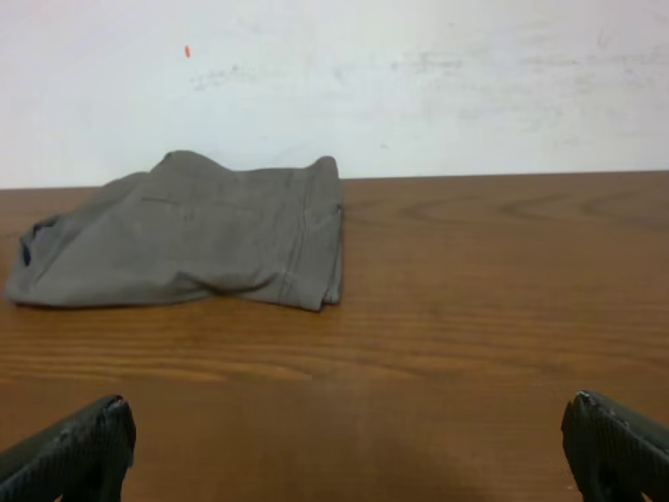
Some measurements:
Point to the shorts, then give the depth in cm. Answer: [183, 233], 44.0 cm
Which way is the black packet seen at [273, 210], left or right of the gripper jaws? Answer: I can't find the black packet in this picture.
